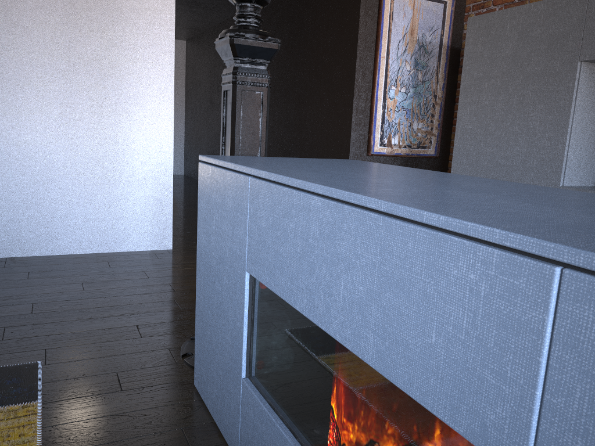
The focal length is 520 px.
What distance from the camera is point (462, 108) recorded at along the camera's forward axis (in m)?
3.77

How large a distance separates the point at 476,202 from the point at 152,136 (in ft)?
10.5

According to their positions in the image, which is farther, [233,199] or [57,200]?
[57,200]

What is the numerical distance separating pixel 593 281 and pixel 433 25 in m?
4.48

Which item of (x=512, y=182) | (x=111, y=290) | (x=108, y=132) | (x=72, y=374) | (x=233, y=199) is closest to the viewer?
(x=512, y=182)

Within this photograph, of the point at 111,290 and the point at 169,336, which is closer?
the point at 169,336

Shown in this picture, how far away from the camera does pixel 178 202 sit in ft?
20.5

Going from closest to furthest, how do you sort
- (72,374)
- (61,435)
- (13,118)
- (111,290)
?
1. (61,435)
2. (72,374)
3. (111,290)
4. (13,118)

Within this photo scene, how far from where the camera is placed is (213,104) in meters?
7.91

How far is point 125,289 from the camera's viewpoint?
115 inches

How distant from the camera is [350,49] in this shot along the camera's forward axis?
4365 millimetres

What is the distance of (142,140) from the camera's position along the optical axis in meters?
3.66

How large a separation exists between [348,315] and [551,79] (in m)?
2.85

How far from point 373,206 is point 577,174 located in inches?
111

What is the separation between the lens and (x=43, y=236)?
3.50 meters

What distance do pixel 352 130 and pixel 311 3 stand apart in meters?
1.49

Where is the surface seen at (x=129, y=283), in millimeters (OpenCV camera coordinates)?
(-991, 335, 3036)

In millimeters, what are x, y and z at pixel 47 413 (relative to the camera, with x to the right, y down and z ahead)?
(-803, 602, 1658)

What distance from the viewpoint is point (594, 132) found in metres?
3.11

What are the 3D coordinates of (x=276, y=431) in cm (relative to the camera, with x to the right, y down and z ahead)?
(-5, 47, 119)

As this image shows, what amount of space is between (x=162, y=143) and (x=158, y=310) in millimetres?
1537

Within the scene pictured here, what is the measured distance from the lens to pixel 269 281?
1.20m
